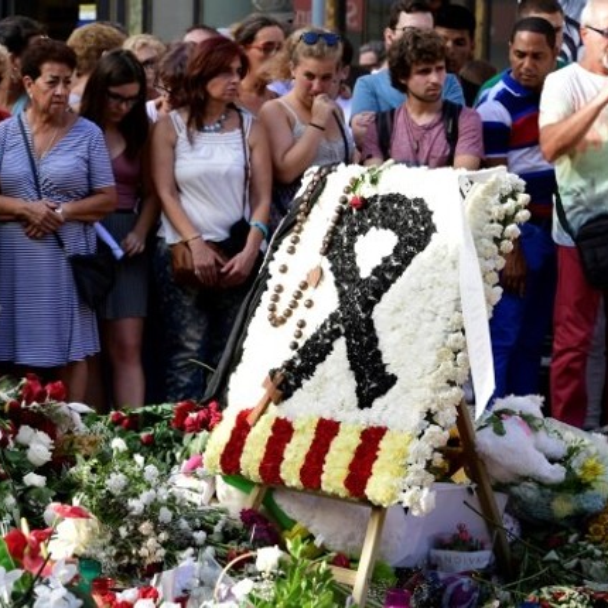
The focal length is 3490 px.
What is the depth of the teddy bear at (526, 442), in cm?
1163.9
